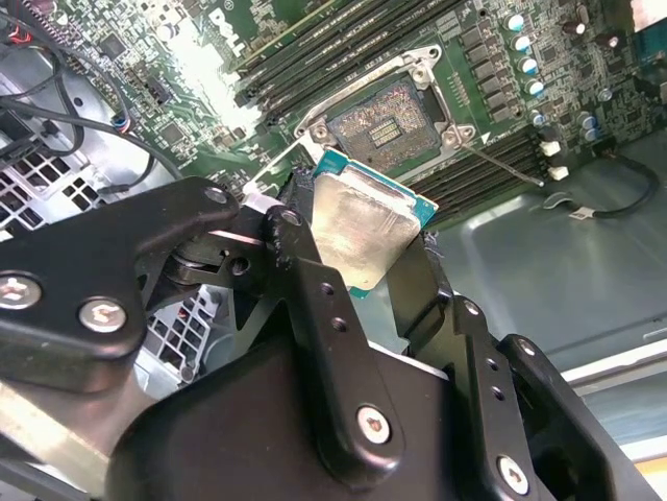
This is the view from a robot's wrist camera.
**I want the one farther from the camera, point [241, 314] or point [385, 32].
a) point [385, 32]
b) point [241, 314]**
a) point [385, 32]

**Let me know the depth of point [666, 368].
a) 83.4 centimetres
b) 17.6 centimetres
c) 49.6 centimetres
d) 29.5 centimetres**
b) 17.6 centimetres

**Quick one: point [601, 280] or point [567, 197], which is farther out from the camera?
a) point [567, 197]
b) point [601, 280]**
a) point [567, 197]

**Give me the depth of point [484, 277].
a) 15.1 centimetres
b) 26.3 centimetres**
b) 26.3 centimetres

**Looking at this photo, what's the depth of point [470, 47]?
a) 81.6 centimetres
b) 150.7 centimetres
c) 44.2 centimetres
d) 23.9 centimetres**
d) 23.9 centimetres

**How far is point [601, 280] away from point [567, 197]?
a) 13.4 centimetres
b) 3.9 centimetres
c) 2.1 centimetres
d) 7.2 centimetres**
d) 7.2 centimetres

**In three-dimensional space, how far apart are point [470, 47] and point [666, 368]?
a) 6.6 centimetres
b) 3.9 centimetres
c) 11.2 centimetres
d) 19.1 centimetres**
d) 19.1 centimetres

